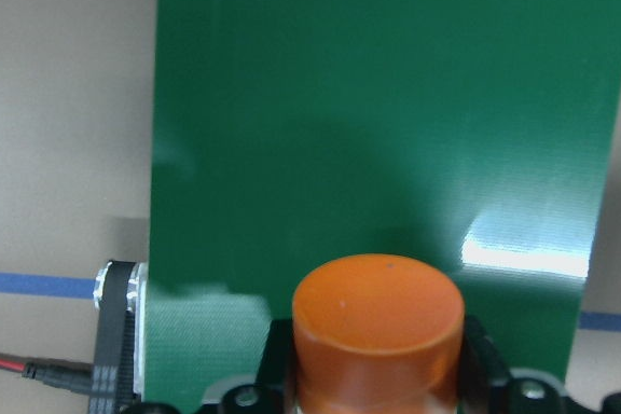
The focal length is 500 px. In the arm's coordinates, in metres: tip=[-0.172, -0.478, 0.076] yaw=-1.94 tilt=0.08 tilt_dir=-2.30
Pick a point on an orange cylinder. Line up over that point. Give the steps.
Orange cylinder: at (377, 318)
Spot straight below the gripper: (372, 346)
Gap right in the picture: about -0.002 m
Gap up in the picture: about 0.019 m
Picture right, in the arm's axes = (cos(yaw), sin(yaw)) = (cos(-1.94), sin(-1.94)) = (-0.361, -0.933)
Picture up, in the arm's axes = (-sin(yaw), cos(yaw)) = (0.933, -0.361)
Move = gap right * picture right + gap up * picture up = -0.002 * (-0.361, -0.933) + 0.019 * (0.933, -0.361) = (0.018, -0.005) m
Target = tip + move = (-0.172, -0.478) + (0.018, -0.005) = (-0.154, -0.483) m
Length of the move = sqrt(0.018^2 + (-0.005)^2) = 0.019 m
Lined up to begin with (within 0.02 m)? 0.019 < 0.02, so yes
